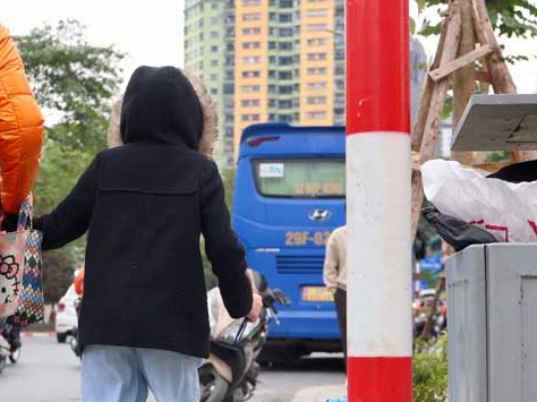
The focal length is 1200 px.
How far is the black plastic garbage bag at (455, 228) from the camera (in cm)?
298.6
